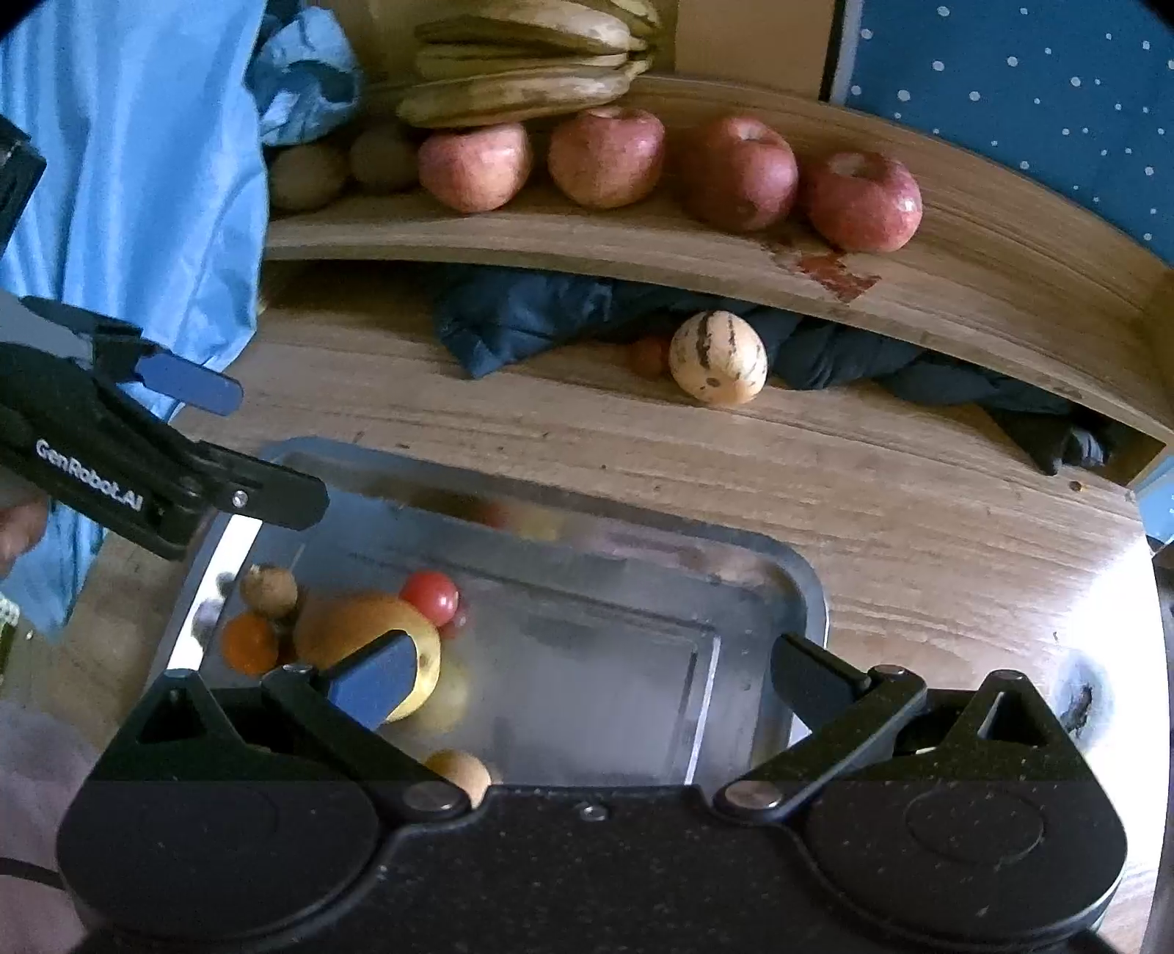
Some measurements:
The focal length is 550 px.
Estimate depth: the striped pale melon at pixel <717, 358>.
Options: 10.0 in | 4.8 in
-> 10.0 in
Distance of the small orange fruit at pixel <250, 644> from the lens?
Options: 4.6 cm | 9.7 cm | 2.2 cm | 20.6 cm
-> 20.6 cm
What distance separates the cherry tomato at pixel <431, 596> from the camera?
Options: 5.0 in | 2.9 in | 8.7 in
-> 8.7 in
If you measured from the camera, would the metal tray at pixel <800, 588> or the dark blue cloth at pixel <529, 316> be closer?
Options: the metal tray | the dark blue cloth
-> the metal tray
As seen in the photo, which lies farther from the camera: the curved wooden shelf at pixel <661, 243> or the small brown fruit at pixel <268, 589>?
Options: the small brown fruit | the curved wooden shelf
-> the curved wooden shelf
